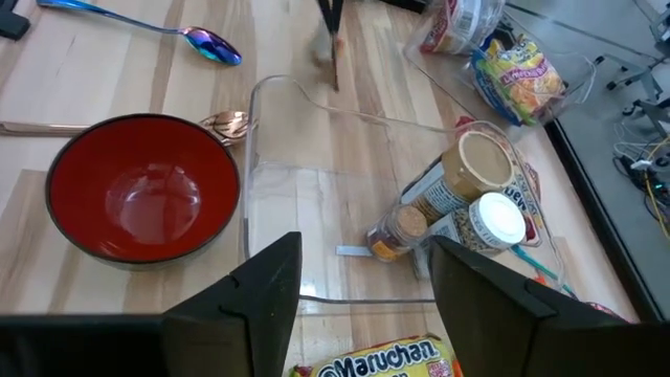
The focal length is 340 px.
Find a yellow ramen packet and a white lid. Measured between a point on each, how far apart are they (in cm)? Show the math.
Yellow ramen packet: pixel (415, 356), depth ~ 26.1 cm
White lid: pixel (496, 218), depth ~ 26.7 cm
Gap in the image plane ~ 12.5 cm
Depth gap = 26.7 - 26.1 = 0.6 cm
Distance = sqrt(gap in the image plane**2 + depth gap**2) = sqrt(12.5**2 + 0.6**2) = 12.5 cm
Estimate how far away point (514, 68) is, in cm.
48.0
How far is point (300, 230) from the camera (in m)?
0.324
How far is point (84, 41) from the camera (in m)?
0.340
